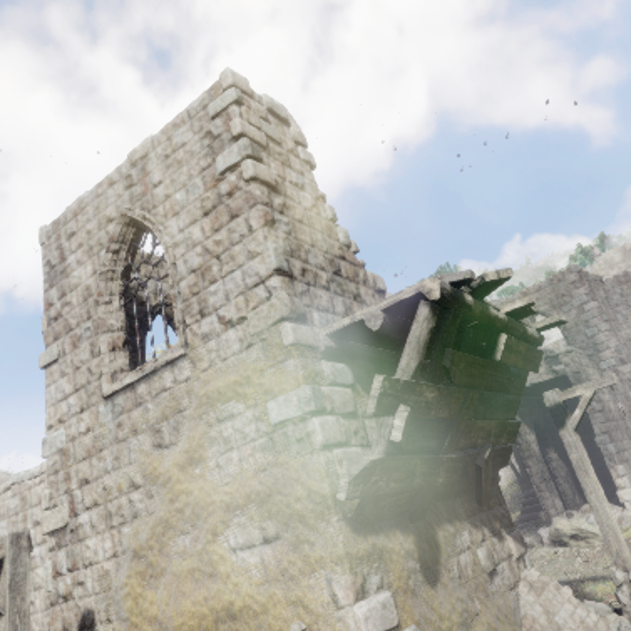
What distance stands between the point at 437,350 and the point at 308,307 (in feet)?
6.44

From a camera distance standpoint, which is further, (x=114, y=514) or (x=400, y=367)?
(x=114, y=514)

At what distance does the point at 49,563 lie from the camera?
952 cm

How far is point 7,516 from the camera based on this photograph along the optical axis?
13.1m

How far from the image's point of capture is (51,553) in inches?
379

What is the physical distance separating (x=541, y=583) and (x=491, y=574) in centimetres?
149

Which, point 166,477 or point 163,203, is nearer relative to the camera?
point 166,477

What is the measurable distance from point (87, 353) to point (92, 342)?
0.78ft

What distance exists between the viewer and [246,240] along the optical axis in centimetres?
810

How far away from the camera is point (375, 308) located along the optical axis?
7352 mm

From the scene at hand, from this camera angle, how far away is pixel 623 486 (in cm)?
2094

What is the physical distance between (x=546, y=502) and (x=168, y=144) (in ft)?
69.3

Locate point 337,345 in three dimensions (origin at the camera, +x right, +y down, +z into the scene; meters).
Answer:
(0.32, 0.41, 7.87)

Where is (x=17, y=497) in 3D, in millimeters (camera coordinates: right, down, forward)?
(-6913, 4171, 12944)

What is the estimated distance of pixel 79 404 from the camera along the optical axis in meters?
9.91

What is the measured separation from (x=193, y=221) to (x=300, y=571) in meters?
5.47

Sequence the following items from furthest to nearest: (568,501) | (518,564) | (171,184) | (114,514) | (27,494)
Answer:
(568,501), (27,494), (518,564), (171,184), (114,514)

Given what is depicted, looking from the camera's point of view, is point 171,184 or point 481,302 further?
point 171,184

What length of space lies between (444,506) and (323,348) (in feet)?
11.2

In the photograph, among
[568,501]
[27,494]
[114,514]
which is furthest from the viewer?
[568,501]

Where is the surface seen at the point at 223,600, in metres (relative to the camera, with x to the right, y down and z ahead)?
(-1.18, 3.60, 7.24)

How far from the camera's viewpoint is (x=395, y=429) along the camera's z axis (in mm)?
6036

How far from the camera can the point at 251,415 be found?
746cm
